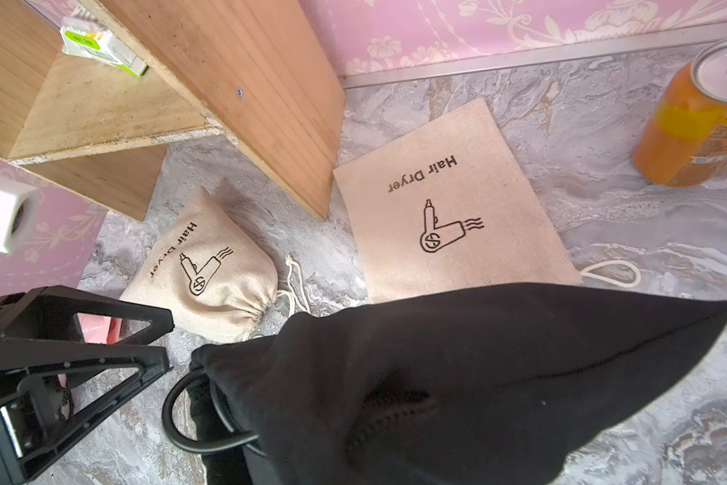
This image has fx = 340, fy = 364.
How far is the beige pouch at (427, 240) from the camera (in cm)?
37.7
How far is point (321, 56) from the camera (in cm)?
46.5
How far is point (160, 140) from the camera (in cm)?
34.4
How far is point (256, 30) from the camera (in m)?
0.337
